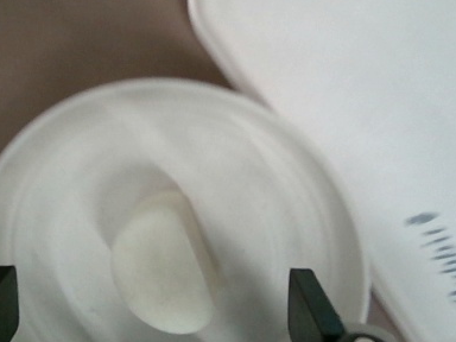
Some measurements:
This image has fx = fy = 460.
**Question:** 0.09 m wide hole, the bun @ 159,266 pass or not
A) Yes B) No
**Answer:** A

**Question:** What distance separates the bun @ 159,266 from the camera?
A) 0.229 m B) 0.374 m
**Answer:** A

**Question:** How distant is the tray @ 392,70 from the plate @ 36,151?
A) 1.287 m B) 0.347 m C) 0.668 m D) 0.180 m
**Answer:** D

